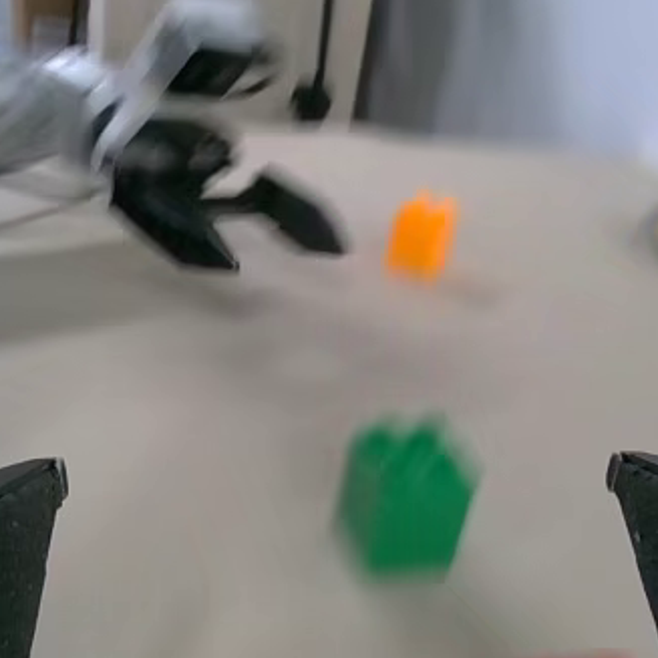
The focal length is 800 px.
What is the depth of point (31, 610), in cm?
9.1
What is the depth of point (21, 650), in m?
0.086
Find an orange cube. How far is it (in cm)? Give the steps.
Pixel: (425, 222)
Edges: (412, 277), (432, 197)
Size in the image = √((432 − 412)² + (277 − 197)²) = 82 px
Real size ≈ 5.1 cm
Distance = focal length × real size / size in the image = 800 × 5.1 / 82 = 49.8 cm
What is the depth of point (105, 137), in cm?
39.0
